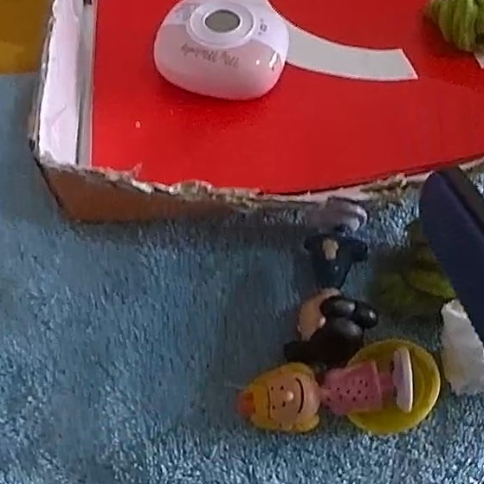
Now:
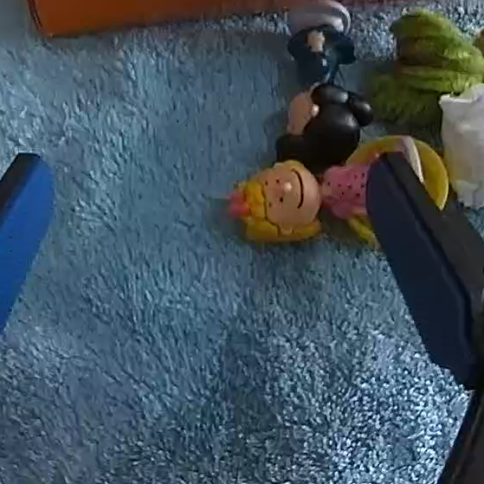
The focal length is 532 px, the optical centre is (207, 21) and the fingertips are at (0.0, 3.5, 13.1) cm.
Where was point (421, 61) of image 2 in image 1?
[428, 267]
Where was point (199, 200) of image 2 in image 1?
[212, 388]
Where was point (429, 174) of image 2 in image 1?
[419, 387]
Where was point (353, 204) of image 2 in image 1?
[349, 405]
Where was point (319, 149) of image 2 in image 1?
[325, 351]
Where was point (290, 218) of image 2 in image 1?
[290, 419]
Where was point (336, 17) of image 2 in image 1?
[353, 218]
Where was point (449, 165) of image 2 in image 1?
[444, 366]
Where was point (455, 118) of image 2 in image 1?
[452, 330]
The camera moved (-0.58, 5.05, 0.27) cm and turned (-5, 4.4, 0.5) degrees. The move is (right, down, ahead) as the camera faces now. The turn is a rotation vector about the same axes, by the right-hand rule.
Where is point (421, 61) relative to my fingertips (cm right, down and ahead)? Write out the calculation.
Same point in image 1: (428, 267)
Lens distortion: too large to triangulate
Estimated depth ≈ 15.1 cm
Right of the camera ≈ 6.4 cm
Down from the camera ≈ 1.2 cm
Offset = (right, down, depth) - fingertips = (6.4, 1.2, 15.1) - (0.0, 3.5, 13.1) = (6.4, -2.3, 2.0) cm
Between the fingers? no
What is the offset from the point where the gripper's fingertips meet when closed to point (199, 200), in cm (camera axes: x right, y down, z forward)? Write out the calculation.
Same point in image 1: (212, 388)
Lens distortion: too large to triangulate
Estimated depth ≈ 14.0 cm
Right of the camera ≈ -0.2 cm
Down from the camera ≈ 4.9 cm
Offset = (right, down, depth) - fingertips = (-0.2, 4.9, 14.0) - (0.0, 3.5, 13.1) = (-0.2, 1.4, 0.9) cm
Between the fingers? maybe
